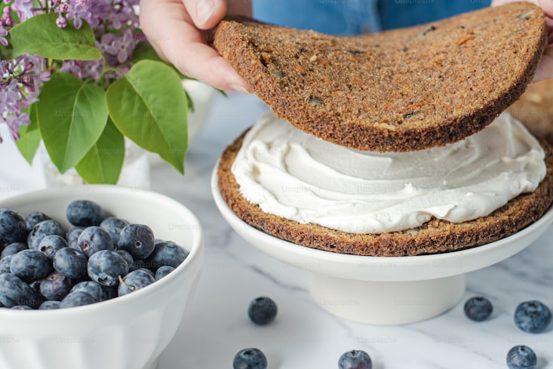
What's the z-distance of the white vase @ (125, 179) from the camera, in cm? 70.6 cm
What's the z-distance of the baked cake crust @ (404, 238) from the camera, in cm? 56.1 cm
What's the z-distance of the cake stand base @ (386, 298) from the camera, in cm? 61.0 cm
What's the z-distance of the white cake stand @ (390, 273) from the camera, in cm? 56.6 cm
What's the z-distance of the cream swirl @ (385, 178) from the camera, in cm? 59.0 cm
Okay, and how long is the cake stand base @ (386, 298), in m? 0.085 m
